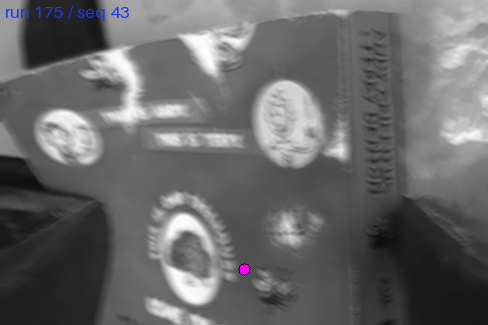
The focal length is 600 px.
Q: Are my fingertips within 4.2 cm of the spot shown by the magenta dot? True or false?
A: true
